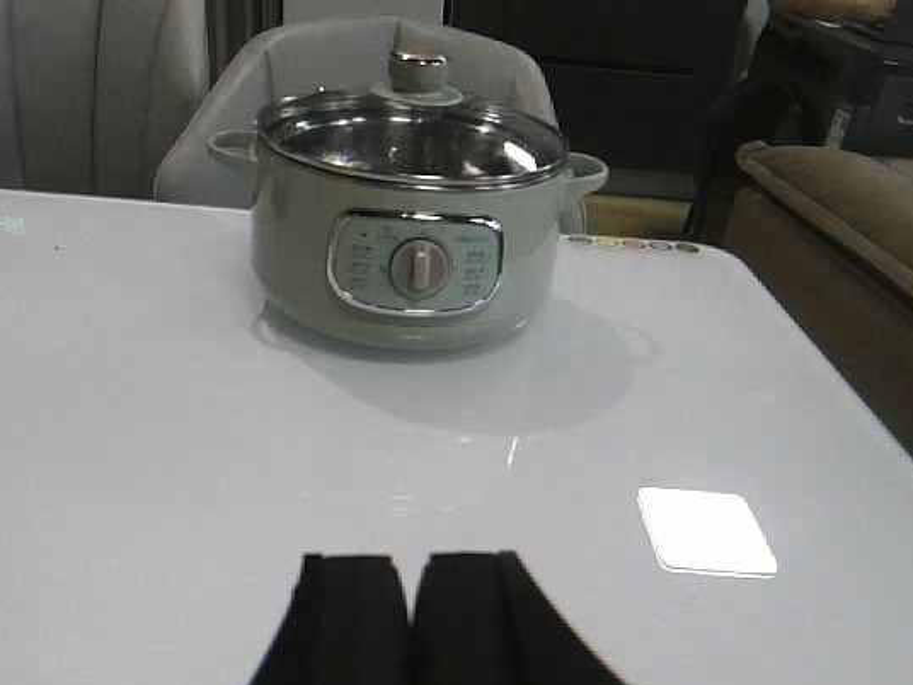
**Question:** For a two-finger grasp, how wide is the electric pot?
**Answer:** approx. 253 mm

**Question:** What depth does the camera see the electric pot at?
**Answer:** approx. 552 mm

